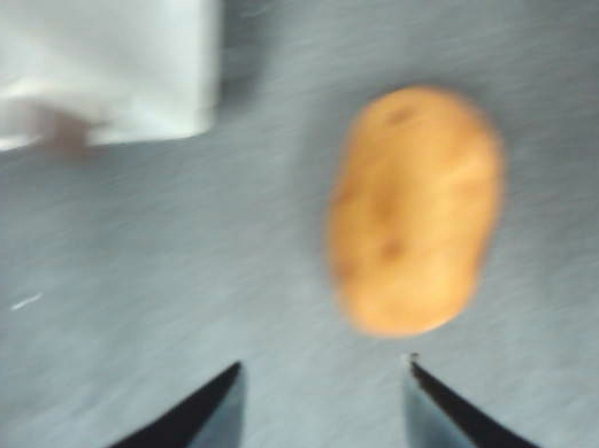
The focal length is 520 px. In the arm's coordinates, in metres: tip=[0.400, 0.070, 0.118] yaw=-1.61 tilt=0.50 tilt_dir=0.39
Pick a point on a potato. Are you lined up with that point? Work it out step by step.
Potato: pixel (415, 210)
Going straight down, the gripper lands at: (378, 349)
Error right in the picture ~ 0.019 m
Error up in the picture ~ 0.054 m
Picture right, in the arm's axes = (cos(yaw), sin(yaw)) = (cos(-1.61), sin(-1.61)) = (-0.039, -0.999)
Picture up, in the arm's axes = (-sin(yaw), cos(yaw)) = (0.999, -0.039)
Move = error right * picture right + error up * picture up = 0.019 * (-0.039, -0.999) + 0.054 * (0.999, -0.039) = (0.053, -0.021) m
New position = tip + move = (0.400, 0.070) + (0.053, -0.021) = (0.453, 0.049) m
Length of the move = sqrt(0.053**2 + (-0.021)**2) = 0.057 m
Lined up (within 0.02 m)? 0.057 >= 0.02, so no
